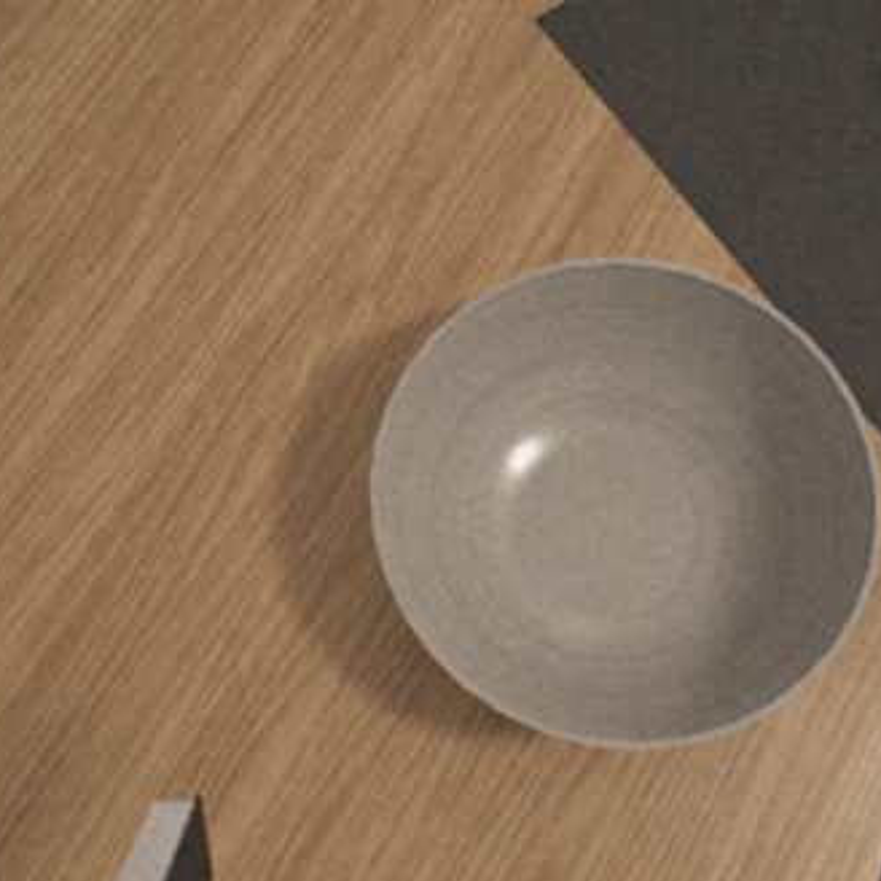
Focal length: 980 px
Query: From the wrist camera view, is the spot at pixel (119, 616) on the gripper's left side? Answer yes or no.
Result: Yes.
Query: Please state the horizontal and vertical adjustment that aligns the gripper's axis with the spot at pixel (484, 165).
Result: 13 millimeters left, then 37 millimeters up.
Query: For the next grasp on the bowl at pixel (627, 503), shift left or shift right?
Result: Right.
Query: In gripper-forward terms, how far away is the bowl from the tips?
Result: 289 millimeters.
